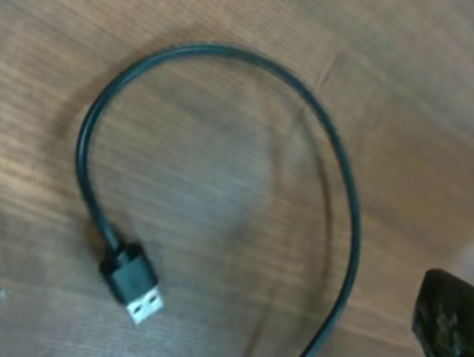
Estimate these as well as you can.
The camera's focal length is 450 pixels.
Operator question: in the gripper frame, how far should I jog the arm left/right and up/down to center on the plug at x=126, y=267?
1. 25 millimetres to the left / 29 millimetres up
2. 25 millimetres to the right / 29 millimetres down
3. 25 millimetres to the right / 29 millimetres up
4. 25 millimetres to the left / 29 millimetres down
4
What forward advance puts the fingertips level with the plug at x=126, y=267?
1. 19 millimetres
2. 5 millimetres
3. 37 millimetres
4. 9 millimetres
3
